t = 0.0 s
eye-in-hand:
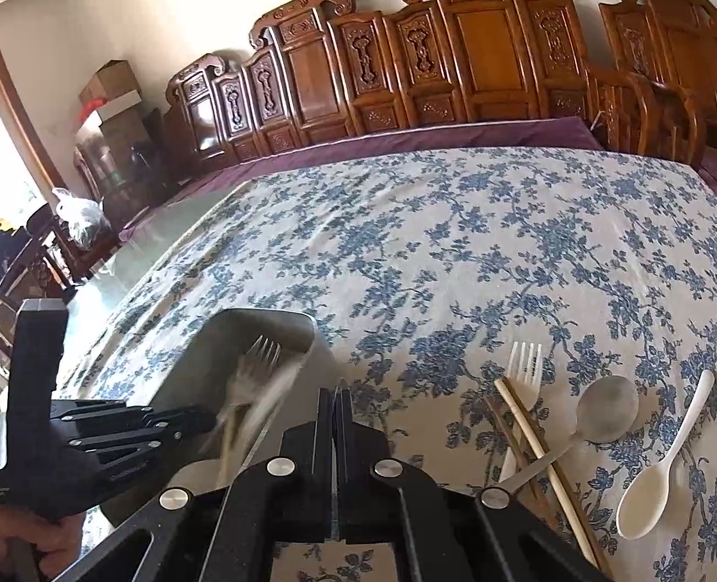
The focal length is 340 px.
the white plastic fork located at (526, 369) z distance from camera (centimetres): 22.0
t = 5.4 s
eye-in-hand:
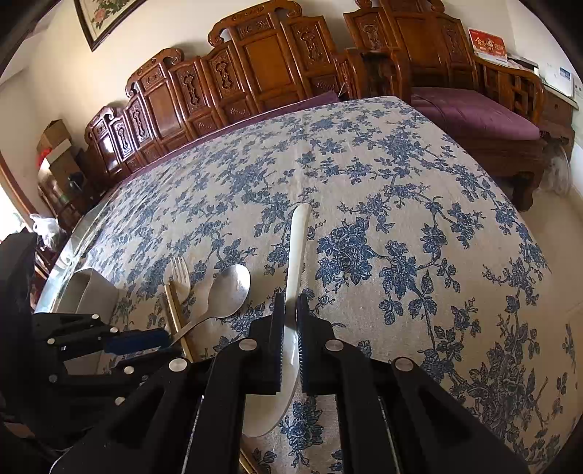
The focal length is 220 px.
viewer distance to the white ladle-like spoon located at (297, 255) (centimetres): 14.8
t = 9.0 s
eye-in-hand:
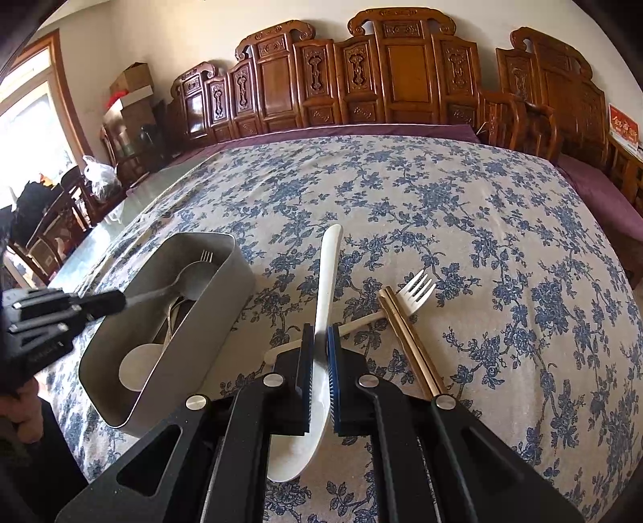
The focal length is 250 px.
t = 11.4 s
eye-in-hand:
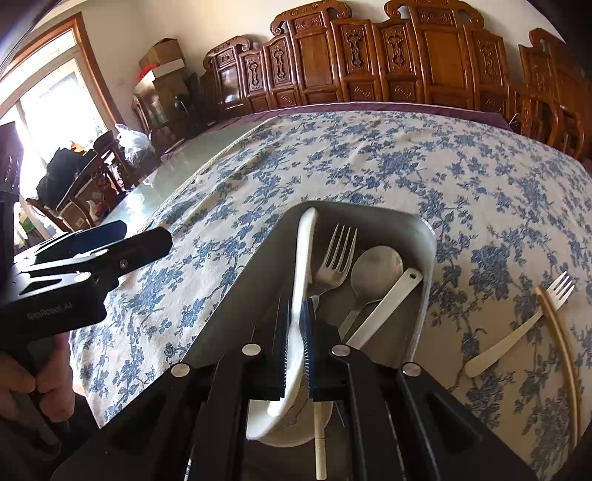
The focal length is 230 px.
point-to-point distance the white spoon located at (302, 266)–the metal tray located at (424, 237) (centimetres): 9.1
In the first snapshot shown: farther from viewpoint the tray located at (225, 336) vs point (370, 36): point (370, 36)
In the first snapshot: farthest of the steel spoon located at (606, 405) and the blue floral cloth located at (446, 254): blue floral cloth
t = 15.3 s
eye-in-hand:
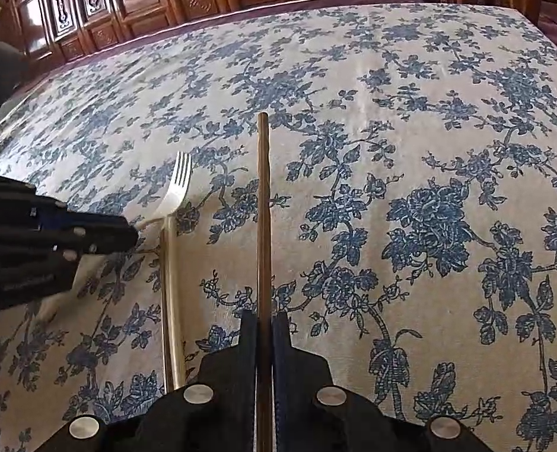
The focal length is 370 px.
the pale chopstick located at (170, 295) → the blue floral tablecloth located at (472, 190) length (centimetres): 18.3
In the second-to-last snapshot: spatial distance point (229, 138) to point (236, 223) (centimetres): 46.9
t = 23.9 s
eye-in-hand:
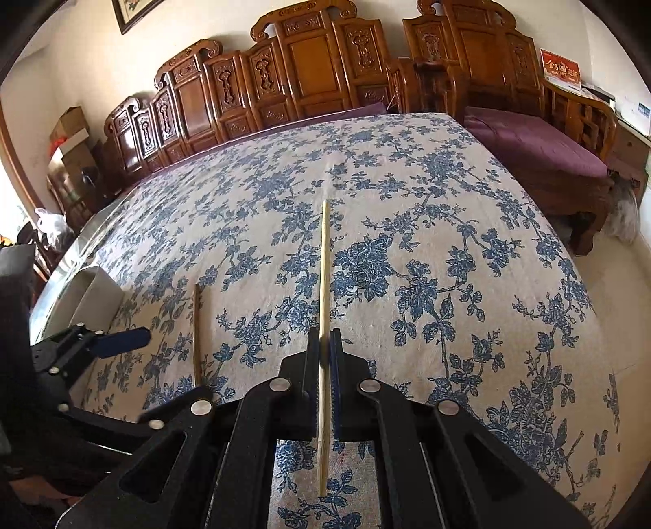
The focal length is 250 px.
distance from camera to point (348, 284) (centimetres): 18.7
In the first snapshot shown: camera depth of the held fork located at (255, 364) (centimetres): 29.2
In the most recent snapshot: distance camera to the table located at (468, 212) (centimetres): 21.0
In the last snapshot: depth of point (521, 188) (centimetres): 21.8
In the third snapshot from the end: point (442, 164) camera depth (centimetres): 26.9
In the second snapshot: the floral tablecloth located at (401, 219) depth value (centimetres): 18.7
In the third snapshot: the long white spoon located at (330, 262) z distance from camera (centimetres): 15.9
